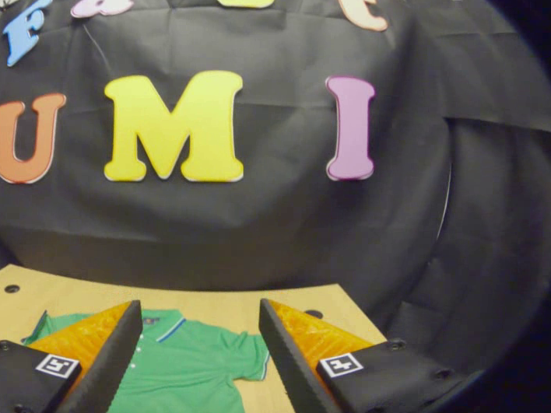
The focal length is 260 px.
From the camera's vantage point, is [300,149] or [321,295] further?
[321,295]

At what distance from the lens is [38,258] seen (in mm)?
498

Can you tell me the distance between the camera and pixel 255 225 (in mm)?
631

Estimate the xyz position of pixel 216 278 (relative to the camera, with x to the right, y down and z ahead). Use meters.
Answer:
(-0.153, 0.228, 0.658)

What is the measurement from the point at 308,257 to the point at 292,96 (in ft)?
1.610

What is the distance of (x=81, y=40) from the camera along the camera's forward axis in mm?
400

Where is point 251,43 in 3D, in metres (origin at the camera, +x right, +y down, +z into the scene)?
(-0.023, -0.488, 0.536)

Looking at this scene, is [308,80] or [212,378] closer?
[212,378]

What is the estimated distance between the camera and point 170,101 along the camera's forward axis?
0.520 m

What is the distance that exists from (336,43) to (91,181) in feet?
2.715

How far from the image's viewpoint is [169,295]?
610mm

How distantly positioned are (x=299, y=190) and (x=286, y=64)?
0.377 m

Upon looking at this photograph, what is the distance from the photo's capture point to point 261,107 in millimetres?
574

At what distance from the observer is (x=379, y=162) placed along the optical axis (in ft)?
2.211

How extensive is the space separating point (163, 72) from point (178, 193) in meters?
0.358

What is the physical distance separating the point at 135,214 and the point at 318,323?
568mm

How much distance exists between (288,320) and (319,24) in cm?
82.0

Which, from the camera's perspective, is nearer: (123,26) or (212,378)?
(212,378)

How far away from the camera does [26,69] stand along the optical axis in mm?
354

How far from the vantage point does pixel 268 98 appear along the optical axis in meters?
0.574

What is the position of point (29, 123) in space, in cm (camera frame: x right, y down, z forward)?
(-66.3, -27.2, 40.6)
